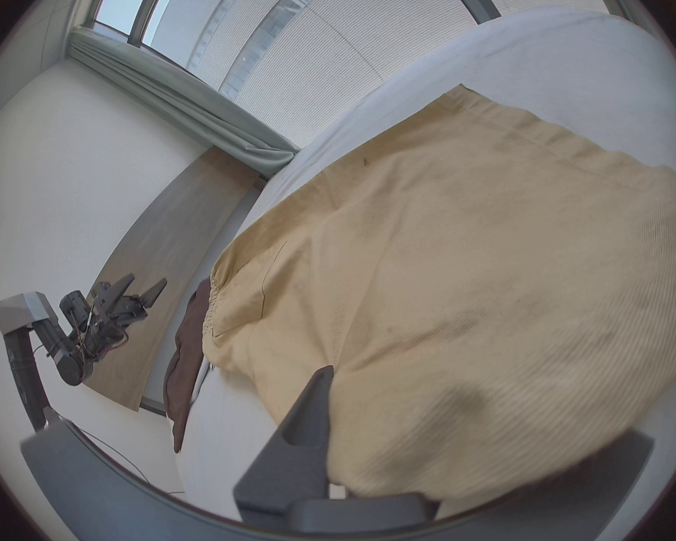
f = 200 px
[INFO] depth at point [218, 168] (centimetres): 101.5
[INFO] point [227, 387] distance from viewpoint (centimetres): 22.3
[INFO] depth at point [201, 149] (centimetres): 98.3
